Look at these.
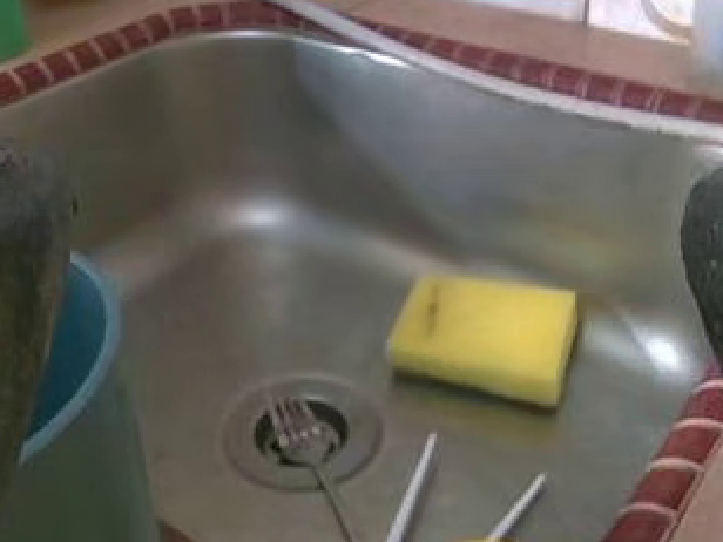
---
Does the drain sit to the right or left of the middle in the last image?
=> Left
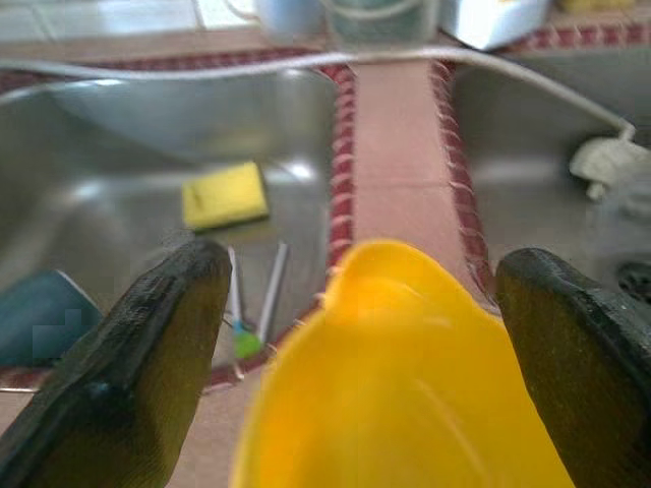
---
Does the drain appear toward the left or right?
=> Right
